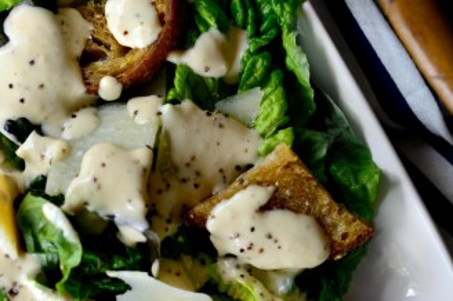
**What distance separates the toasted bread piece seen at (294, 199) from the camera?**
0.646 m

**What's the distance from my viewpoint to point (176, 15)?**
0.656 m

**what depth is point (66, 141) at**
0.649 m

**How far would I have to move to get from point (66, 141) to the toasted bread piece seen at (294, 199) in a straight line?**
0.081 m

